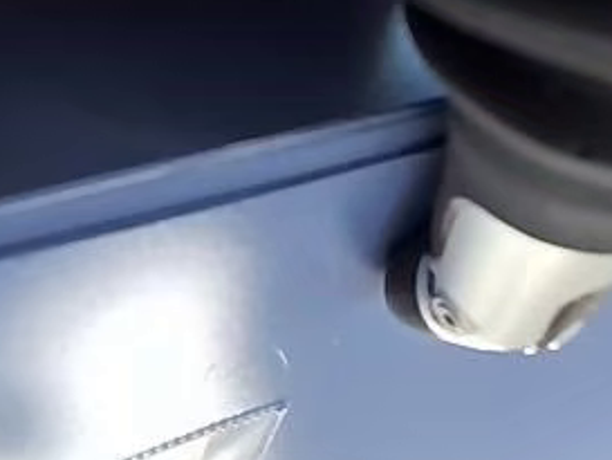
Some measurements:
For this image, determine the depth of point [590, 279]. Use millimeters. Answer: approx. 80 millimetres
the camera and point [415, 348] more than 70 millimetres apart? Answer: yes
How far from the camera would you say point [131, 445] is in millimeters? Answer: approx. 98 millimetres
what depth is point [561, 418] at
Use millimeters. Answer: approx. 164 millimetres
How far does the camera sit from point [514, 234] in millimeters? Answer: approx. 74 millimetres
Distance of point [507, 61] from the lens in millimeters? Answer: approx. 62 millimetres
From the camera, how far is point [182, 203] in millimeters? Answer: approx. 70 millimetres
